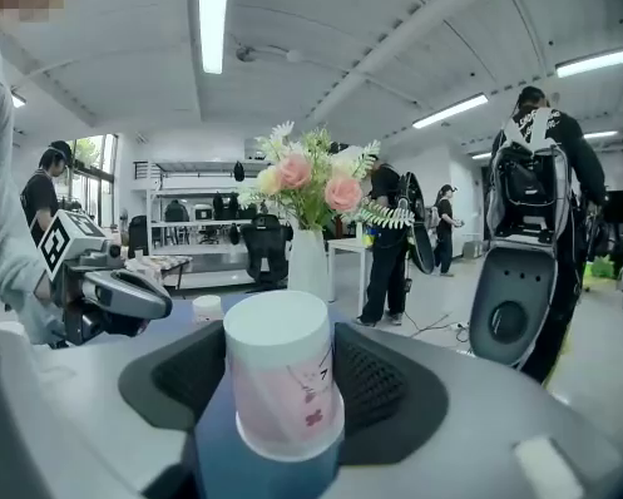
**For this image, is the spot at (x=337, y=171) less than 0.4 m away from the camera? (Y/N)**
Y

**How far into the scene is the spot at (x=384, y=246), counting from the camera? (in meters) Round it.**
1.6 m

**Estimate how far from the lens the spot at (x=228, y=164) is. (in meters) Round it.**
2.4 m

**closest to cam between the spot at (x=129, y=283) and the spot at (x=440, y=291)?**
the spot at (x=129, y=283)

**How far is the spot at (x=445, y=138) from me, looking through this camera? (in meters) Round it.**
3.6 m

**Can you tell how far the spot at (x=346, y=305) is from the camera? (in meters) Round it.**
2.3 m

**Estimate the real-world distance between the spot at (x=337, y=171) and the spot at (x=346, y=305). (in meters) Round it.**
2.3 m

